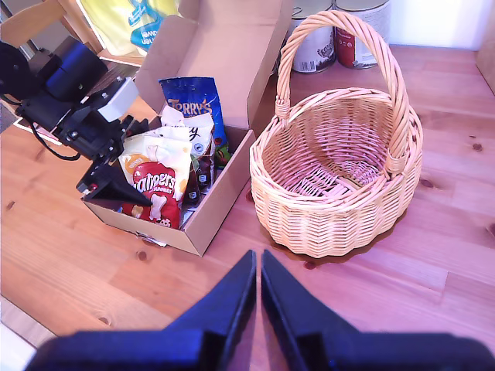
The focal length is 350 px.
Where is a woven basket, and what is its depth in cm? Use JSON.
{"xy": [336, 158], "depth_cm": 53.2}
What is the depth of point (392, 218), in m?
0.41
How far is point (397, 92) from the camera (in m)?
0.30
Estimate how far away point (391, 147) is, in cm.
34.0
